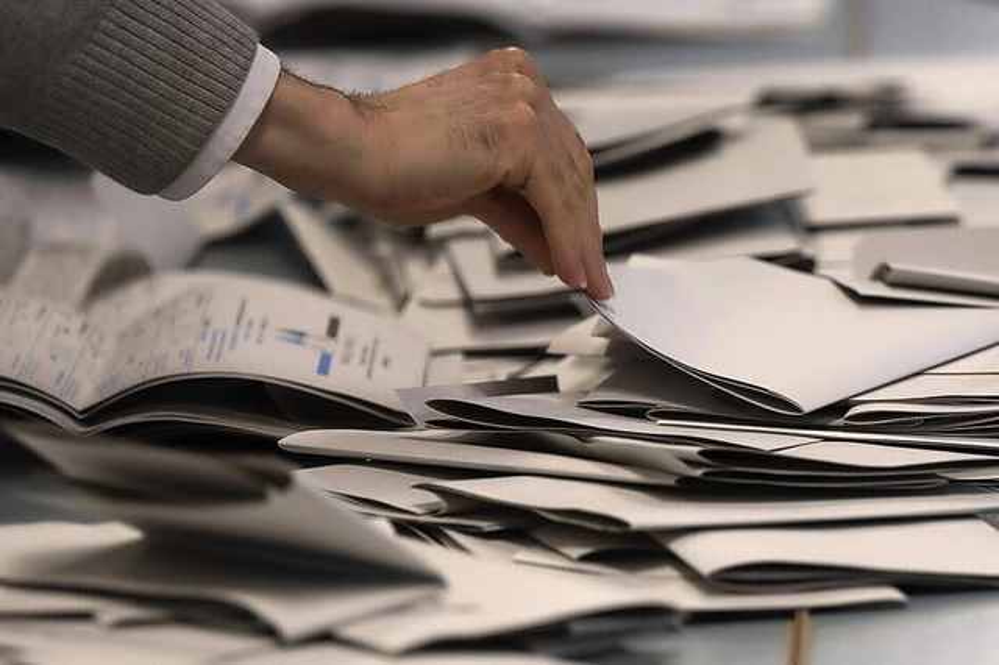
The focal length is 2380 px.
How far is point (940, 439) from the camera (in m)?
1.197
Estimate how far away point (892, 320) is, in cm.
130.0
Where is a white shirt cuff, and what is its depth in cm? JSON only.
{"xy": [230, 127], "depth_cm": 121.2}
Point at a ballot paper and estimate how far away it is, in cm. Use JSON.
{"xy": [465, 455], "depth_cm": 119.1}
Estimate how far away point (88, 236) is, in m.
1.658
